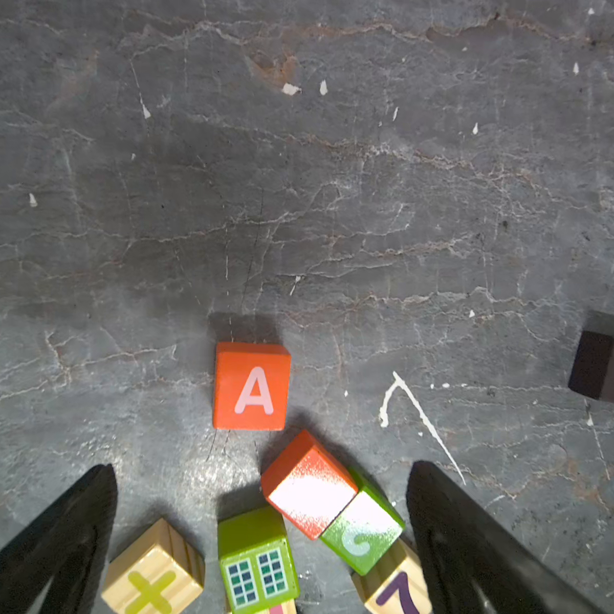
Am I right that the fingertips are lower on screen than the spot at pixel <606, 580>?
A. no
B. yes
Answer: A. no
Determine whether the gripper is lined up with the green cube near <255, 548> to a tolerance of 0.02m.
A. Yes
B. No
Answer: B. No
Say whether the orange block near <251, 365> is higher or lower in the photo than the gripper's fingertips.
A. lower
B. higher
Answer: B. higher
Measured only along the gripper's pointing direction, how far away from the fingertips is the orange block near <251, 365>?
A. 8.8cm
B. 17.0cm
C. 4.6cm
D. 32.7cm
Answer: C. 4.6cm
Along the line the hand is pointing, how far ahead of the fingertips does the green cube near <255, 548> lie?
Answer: 1.7cm
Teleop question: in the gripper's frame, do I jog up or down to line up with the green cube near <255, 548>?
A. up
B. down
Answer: B. down
